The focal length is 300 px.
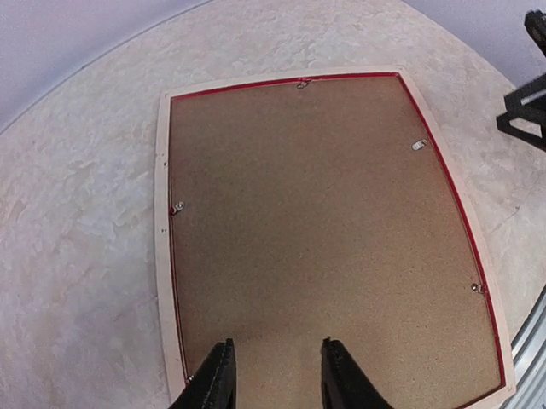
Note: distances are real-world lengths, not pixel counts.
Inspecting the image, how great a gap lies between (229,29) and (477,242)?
467mm

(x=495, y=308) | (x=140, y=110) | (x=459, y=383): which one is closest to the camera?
(x=459, y=383)

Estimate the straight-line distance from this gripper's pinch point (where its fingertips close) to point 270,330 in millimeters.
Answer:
167

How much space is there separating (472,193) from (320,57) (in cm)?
27.9

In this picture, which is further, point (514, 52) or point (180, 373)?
point (514, 52)

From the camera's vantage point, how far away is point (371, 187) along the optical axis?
302 millimetres

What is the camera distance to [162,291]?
27.2 centimetres

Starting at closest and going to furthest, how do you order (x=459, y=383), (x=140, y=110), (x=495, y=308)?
1. (x=459, y=383)
2. (x=495, y=308)
3. (x=140, y=110)

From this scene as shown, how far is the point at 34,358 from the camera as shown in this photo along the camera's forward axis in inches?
9.36

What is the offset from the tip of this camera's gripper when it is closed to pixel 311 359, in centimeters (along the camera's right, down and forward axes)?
(3.2, 8.5, 14.6)

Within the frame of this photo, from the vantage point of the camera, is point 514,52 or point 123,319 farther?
point 514,52

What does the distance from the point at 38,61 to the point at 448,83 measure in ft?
2.20

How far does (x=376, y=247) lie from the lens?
0.28m

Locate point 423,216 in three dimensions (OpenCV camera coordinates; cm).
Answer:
(15.7, 1.2, 28.9)

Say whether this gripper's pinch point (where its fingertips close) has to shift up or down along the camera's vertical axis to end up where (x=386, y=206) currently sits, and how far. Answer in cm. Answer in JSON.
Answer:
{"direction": "up", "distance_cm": 4.9}

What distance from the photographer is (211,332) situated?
25.0 centimetres

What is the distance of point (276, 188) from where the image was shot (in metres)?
0.30

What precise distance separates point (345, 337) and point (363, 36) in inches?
17.27

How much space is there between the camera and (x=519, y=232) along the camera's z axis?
0.29m

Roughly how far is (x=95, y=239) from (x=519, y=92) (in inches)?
17.41

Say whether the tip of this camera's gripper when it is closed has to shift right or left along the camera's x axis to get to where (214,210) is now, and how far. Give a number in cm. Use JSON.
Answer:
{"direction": "left", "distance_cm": 6.0}

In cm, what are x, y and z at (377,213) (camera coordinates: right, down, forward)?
(10.4, 0.8, 29.1)

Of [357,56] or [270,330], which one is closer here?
[270,330]

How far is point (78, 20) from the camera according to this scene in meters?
0.36

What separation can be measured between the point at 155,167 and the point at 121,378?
23.1 cm

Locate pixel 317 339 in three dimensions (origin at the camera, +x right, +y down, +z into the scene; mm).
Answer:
(39, 119, 247)

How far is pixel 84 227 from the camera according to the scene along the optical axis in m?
0.30
